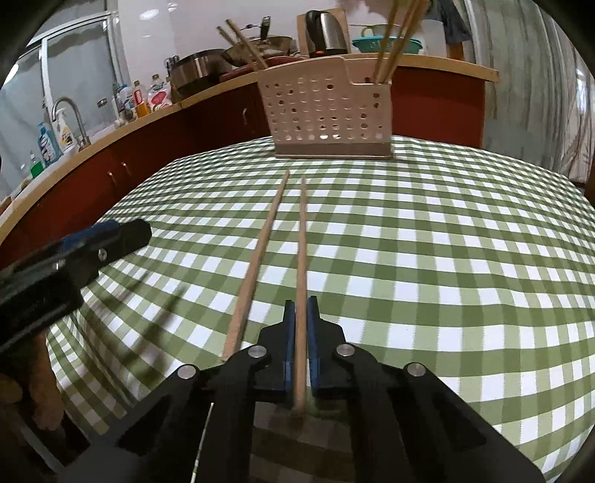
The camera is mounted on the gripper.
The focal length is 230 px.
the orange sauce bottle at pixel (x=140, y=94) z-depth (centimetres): 79.3
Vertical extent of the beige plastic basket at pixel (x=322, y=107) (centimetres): 13.7
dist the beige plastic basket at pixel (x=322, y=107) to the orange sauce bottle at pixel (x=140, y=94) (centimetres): 124.5
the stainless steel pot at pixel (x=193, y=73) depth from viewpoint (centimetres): 72.5
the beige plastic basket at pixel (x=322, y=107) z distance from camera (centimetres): 25.6
